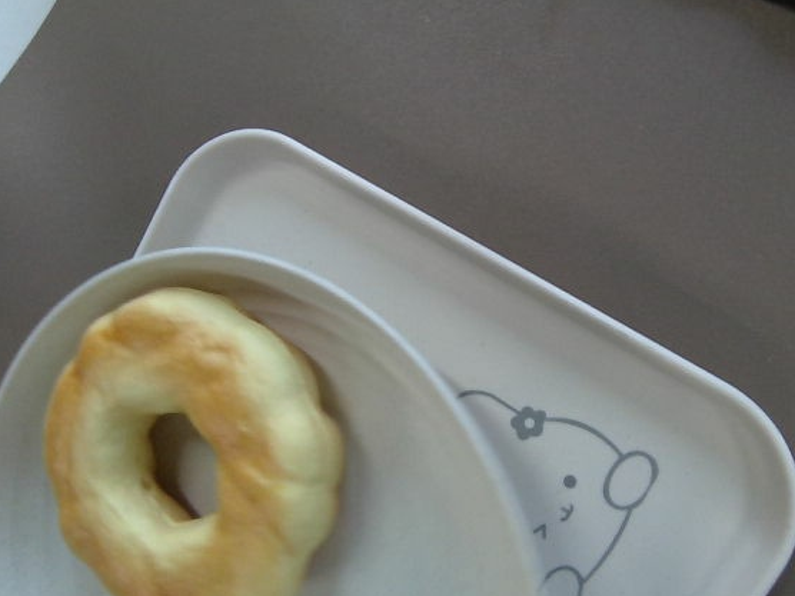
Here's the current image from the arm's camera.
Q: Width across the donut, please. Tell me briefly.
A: Just about 9.3 cm.
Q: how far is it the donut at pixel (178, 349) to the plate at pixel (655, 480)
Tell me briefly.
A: Somewhere around 13.8 cm.
